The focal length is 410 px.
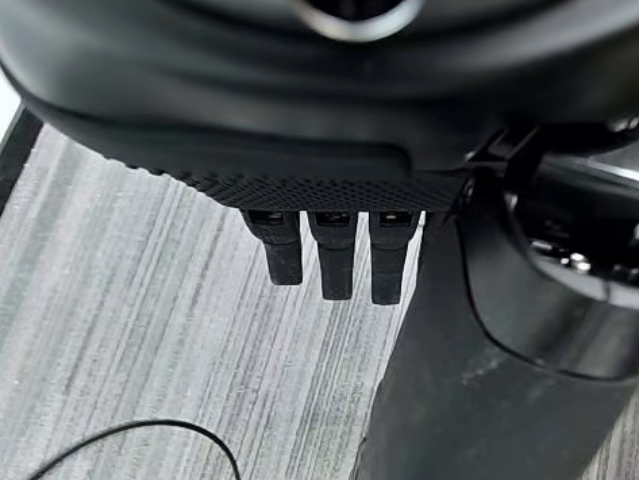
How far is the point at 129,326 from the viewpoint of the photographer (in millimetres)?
672

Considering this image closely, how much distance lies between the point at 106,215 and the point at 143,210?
0.193 ft

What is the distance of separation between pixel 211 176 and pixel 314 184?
0.062 feet

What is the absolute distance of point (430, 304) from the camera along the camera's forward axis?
0.073m

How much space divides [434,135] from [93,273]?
743 mm

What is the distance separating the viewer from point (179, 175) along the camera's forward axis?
0.252ft

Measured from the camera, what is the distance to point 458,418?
68 millimetres

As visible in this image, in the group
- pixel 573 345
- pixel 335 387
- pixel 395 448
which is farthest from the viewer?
pixel 335 387

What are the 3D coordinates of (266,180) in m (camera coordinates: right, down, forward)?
(-0.009, -0.011, 0.080)

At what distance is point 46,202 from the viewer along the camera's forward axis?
2.410 ft

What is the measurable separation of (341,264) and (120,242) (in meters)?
0.638

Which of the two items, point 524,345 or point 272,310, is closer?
point 524,345

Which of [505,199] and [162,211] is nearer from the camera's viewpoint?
[505,199]

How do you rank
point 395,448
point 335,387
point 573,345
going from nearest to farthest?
point 573,345 < point 395,448 < point 335,387

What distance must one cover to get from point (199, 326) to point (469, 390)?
2.126 ft

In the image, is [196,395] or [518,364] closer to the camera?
[518,364]

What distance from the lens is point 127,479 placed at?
607 mm

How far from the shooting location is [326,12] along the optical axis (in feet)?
0.163

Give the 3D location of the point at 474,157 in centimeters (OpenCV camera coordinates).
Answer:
(2.3, -1.2, 6.0)

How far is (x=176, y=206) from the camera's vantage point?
0.727m

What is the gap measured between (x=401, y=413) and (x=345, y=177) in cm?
5.0

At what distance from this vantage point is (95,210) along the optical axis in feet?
2.393

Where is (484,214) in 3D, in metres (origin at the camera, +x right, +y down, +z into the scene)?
(0.025, -0.004, 0.061)
